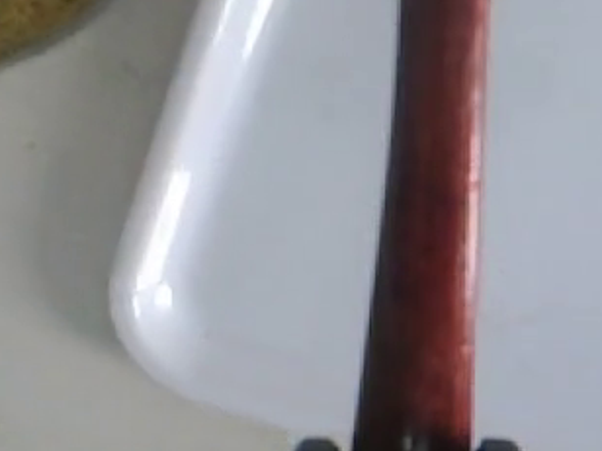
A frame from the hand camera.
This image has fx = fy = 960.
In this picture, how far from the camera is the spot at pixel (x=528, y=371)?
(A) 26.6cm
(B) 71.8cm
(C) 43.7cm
A
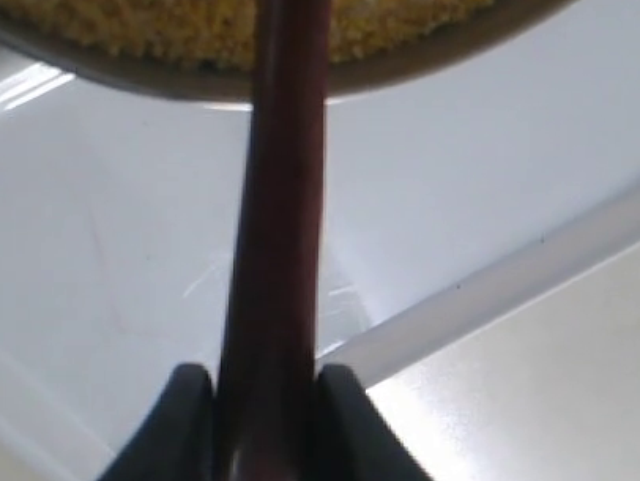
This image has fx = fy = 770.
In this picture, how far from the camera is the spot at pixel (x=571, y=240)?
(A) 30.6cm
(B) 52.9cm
A
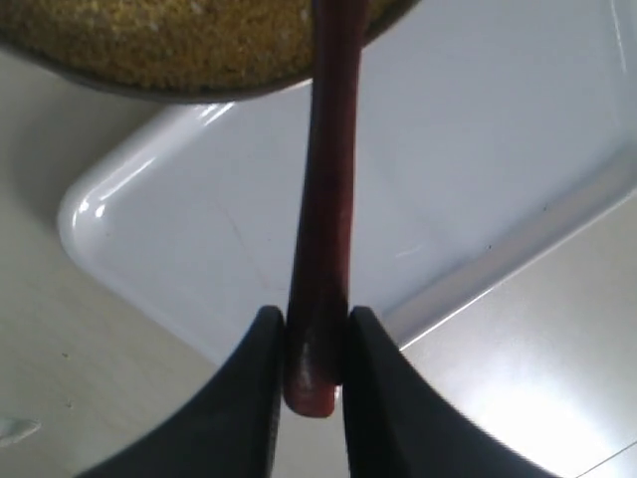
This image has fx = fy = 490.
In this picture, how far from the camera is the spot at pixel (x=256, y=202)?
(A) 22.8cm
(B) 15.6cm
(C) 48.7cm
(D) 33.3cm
A
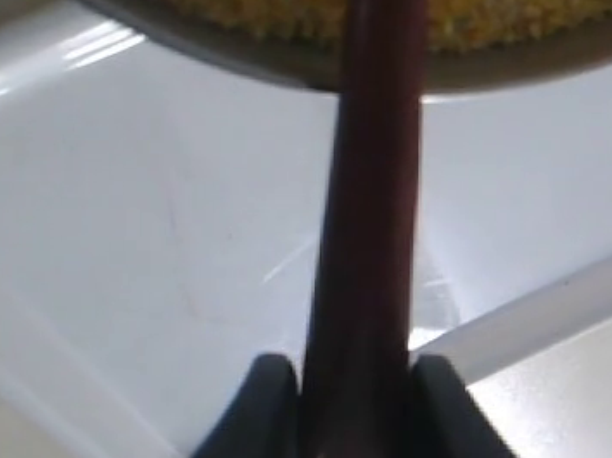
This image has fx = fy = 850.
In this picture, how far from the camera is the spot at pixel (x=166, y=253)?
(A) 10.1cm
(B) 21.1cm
B
